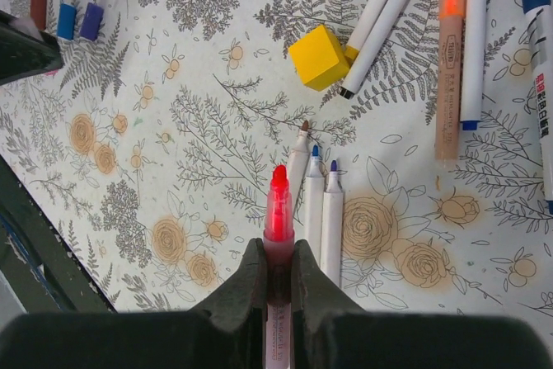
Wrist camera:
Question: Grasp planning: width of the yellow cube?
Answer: approx. 1.1 in

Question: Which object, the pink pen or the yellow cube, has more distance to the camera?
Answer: the yellow cube

